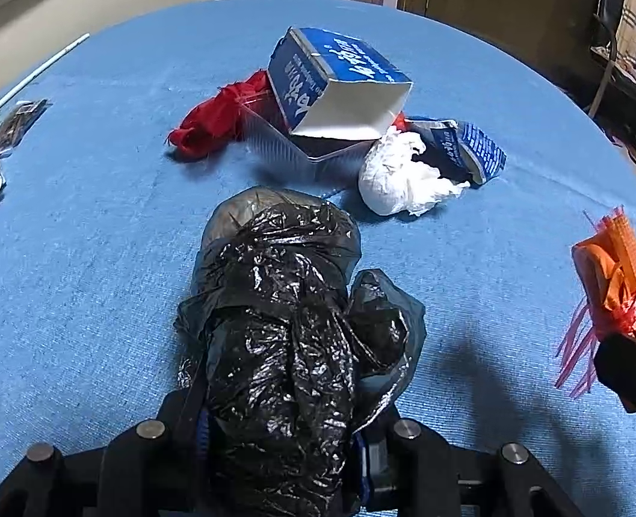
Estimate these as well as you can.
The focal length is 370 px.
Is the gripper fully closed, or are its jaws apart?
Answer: Open, jaws apart
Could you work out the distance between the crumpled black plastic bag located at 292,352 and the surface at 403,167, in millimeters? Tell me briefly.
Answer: ~154 millimetres
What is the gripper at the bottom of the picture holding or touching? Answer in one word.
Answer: Bag
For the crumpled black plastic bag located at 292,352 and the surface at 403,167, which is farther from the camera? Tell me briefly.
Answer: That's the surface at 403,167.
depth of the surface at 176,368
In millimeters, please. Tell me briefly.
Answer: Approximately 161 millimetres.
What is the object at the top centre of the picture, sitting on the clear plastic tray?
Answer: It is a blue and white cardboard box.
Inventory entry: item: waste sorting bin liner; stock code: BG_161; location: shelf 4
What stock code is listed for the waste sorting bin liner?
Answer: The stock code listed is BG_161.
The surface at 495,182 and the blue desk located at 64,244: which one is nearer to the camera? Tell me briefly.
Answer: Going with the blue desk located at 64,244.
